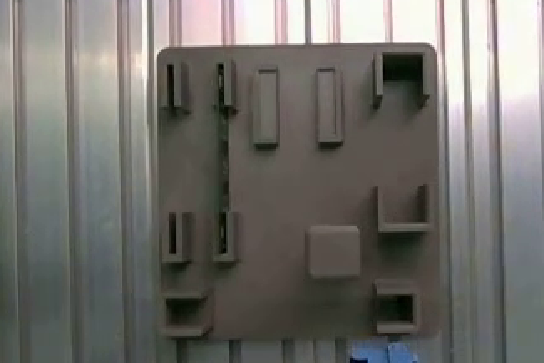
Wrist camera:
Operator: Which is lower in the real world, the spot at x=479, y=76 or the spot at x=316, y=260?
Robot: The spot at x=479, y=76
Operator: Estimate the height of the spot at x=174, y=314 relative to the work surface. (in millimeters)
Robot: 32 millimeters
